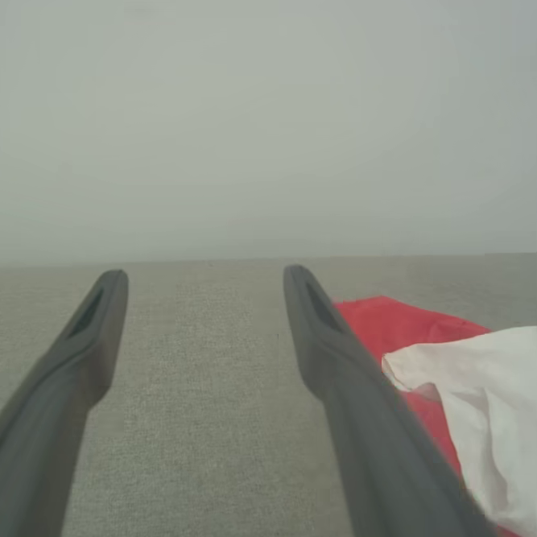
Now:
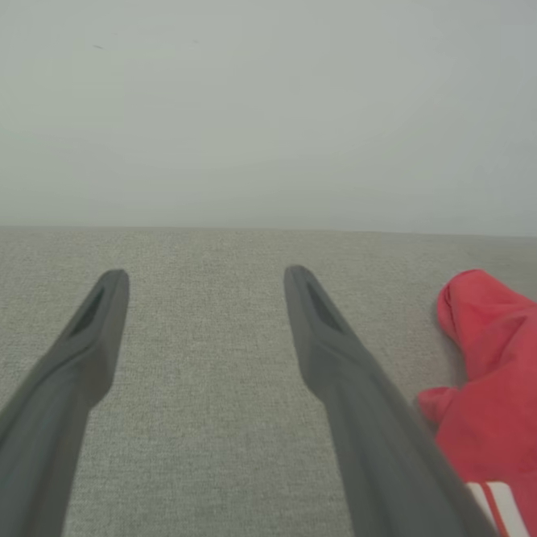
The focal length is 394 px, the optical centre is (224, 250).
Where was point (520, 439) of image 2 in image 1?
hidden
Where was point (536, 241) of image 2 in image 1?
[480, 259]
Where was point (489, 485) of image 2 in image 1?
hidden
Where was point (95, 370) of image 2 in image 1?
on the gripper
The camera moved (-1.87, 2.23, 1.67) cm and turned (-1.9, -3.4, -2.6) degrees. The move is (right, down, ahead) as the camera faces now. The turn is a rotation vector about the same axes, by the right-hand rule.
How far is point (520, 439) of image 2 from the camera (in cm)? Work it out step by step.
In image 1: hidden, so can't triangulate
Depth ≈ 16.9 cm
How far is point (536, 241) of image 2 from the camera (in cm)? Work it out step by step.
In image 1: (480, 259)
Lens distortion: too large to triangulate
Depth ≈ 47.4 cm
